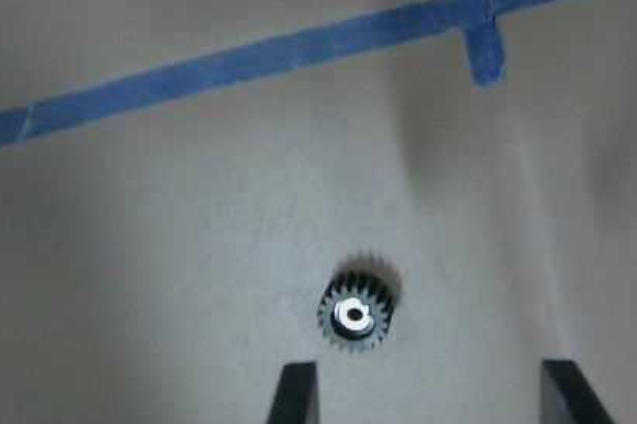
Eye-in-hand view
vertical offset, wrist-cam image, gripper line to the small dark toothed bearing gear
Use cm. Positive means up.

0.3

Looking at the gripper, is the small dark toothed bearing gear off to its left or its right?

left

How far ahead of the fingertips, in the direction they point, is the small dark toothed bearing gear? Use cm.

5.7

